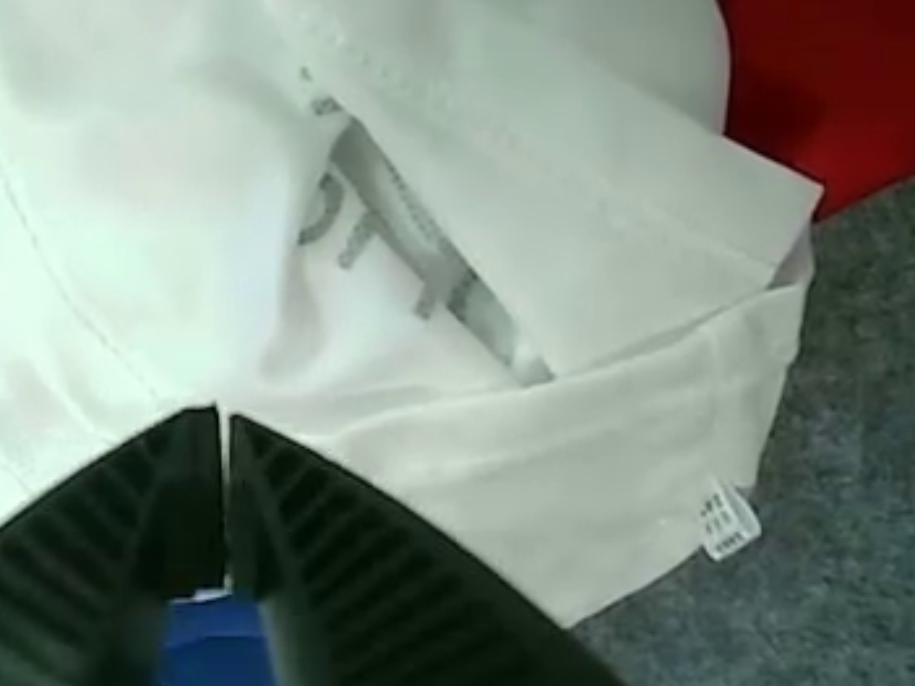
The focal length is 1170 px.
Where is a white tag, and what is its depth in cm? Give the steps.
Pixel: (733, 525)
Opposite edges: (731, 486), (731, 554)
Apparent size = 554 − 486 = 68 px
Physical size ≈ 1.3 cm
Distance from the camera = focal length × physical size / apparent size = 1170 × 1.3 / 68 = 22.4 cm
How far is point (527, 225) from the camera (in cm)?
17.3
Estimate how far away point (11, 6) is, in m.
0.181
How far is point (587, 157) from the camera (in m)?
0.171
